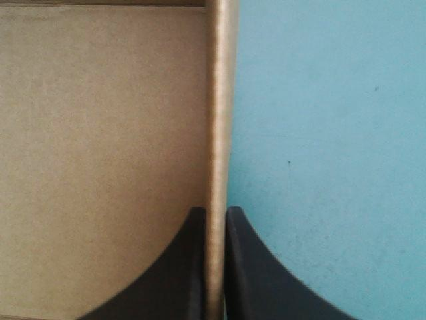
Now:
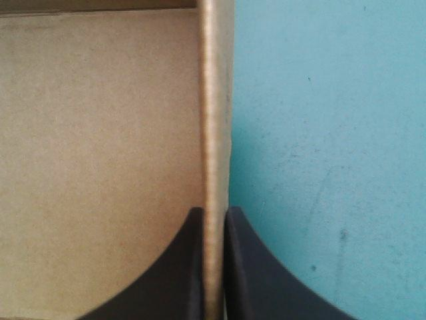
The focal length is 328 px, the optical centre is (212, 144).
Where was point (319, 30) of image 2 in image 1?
[314, 101]
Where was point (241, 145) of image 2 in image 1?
hidden
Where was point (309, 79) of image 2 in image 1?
[288, 160]
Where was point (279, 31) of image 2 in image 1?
[265, 89]
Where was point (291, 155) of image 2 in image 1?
hidden
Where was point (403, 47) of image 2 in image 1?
[405, 148]
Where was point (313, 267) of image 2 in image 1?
out of view
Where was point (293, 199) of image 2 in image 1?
hidden
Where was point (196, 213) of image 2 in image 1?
on the gripper
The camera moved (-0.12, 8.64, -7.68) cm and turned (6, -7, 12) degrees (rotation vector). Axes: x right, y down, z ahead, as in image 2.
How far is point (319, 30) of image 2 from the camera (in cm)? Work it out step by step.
Match in image 1: (314, 101)
Lens distortion: small
Without the rotation = (314, 101) rotated by (-6, 7, -12) degrees = (350, 109)
Disparity in y = 109 - 30 = 79 px
Pixels from centre = 109 - 144 = -35 px
Depth = (focal length × move down - pixels from centre × move ahead) / disparity = (328 × 8.64 - (-35) × (-7.68)) / 79 = (2833.92 - 268.8) / 79 = 2565.12 / 79 = 32.5 cm
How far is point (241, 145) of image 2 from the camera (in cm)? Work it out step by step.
Match in image 1: hidden, so can't triangulate
Depth ≈ 31.7 cm
